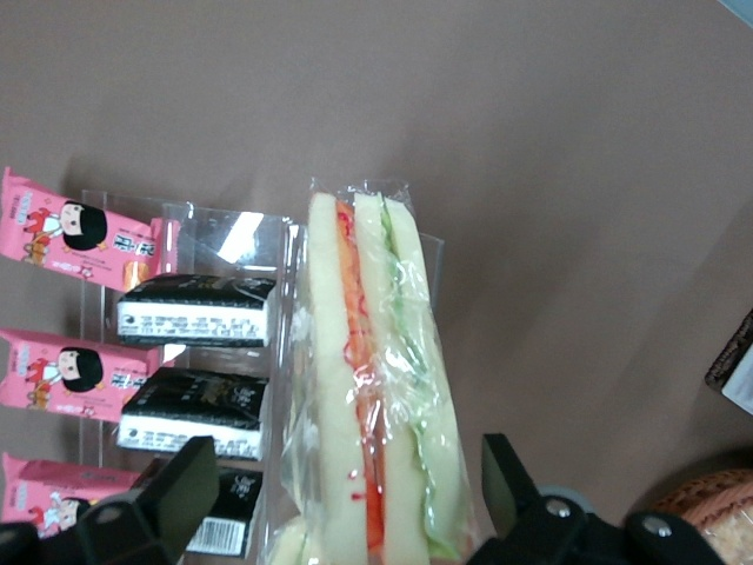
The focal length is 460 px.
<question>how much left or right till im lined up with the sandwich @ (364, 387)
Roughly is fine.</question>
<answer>right 4 millimetres</answer>
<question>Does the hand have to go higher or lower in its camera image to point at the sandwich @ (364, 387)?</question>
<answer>up</answer>
